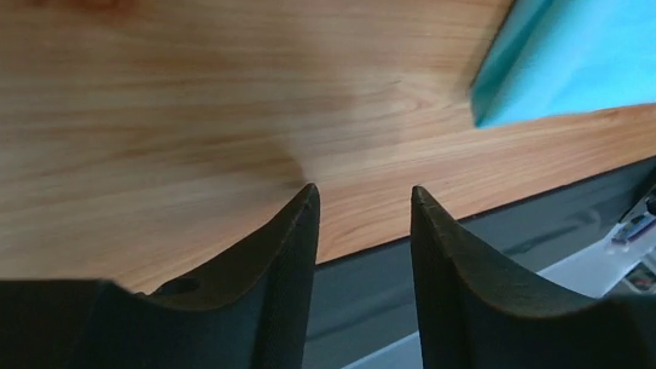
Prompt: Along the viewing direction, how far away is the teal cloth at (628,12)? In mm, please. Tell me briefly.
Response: Somewhere near 154 millimeters.

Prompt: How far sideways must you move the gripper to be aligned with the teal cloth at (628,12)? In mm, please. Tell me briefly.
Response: 87 millimeters right, roughly.

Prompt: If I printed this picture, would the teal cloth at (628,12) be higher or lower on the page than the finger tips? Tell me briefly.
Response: The teal cloth at (628,12) is higher in the picture.

